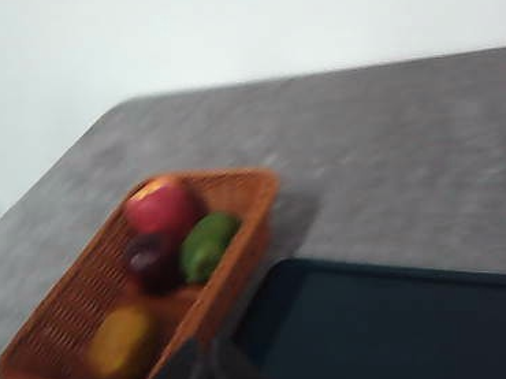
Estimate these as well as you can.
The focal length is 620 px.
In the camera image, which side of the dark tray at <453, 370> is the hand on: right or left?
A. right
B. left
B. left
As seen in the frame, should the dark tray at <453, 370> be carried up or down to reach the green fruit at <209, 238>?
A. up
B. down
A. up
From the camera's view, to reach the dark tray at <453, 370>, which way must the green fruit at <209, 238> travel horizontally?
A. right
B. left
A. right
